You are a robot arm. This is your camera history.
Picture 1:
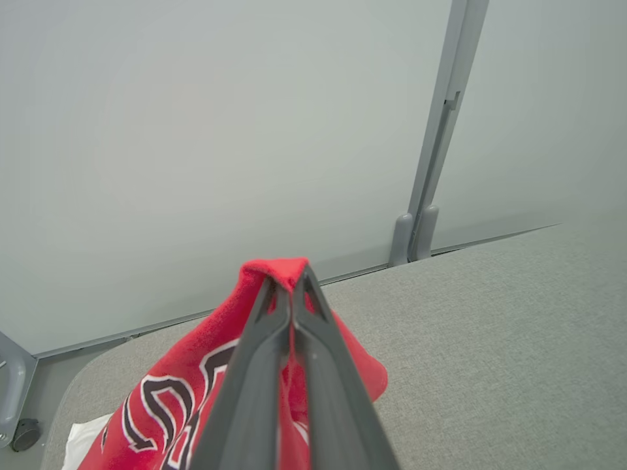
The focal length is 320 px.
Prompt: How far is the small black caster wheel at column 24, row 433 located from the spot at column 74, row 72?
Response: About 73.1cm

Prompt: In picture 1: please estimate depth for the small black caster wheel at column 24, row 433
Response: About 61.8cm

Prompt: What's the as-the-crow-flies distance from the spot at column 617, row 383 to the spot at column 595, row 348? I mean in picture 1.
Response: About 4.0cm

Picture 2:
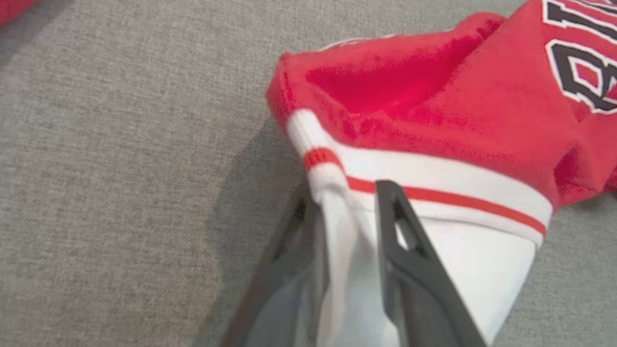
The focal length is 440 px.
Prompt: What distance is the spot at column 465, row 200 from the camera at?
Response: About 13.0cm

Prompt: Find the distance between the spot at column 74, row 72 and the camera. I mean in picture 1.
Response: About 37.2cm

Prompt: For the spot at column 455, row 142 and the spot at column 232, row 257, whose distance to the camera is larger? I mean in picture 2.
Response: The spot at column 232, row 257

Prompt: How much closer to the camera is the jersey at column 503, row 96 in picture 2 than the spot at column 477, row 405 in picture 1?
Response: 17.6cm

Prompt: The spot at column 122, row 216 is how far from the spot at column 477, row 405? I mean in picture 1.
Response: About 55.5cm

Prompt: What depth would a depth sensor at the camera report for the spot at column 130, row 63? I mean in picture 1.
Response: About 38.6cm

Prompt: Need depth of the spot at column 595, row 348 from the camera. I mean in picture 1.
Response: About 35.6cm

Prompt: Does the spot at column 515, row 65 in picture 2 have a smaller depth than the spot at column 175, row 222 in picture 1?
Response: Yes

